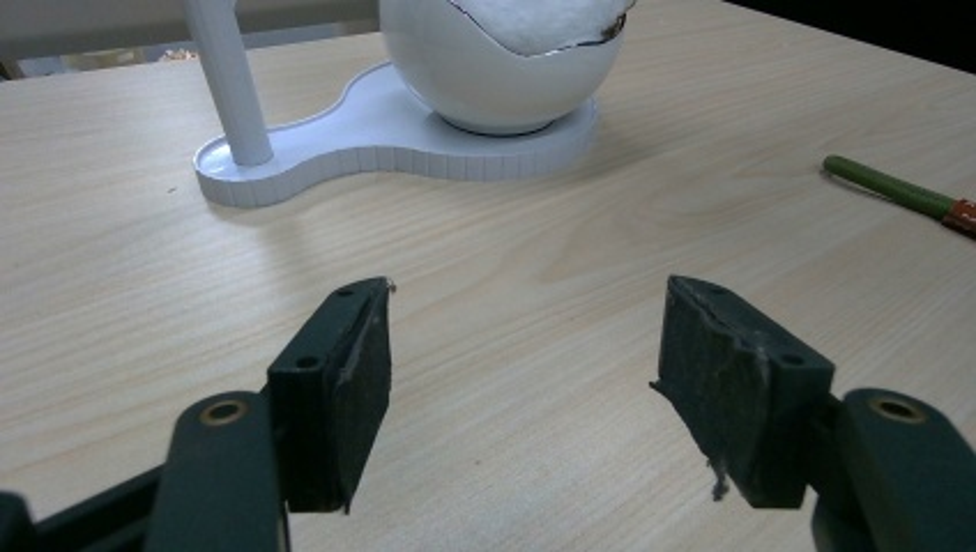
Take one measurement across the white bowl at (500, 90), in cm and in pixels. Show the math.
Real span ≈ 11.4 cm
Edges: (391, 60), (602, 80)
Apparent span = sqrt((602 - 391)^2 + (80 - 60)^2) = 212 px
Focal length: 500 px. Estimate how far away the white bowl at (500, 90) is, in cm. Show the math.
Distance = focal length * real span / apparent span = 500 * 11.4 / 212 = 26.9 cm
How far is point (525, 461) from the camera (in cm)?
15.8
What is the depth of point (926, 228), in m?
0.268
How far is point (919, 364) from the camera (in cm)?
19.6
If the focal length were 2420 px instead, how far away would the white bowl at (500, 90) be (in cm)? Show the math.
Distance = focal length * real span / apparent span = 2420 * 11.4 / 212 = 130.1 cm
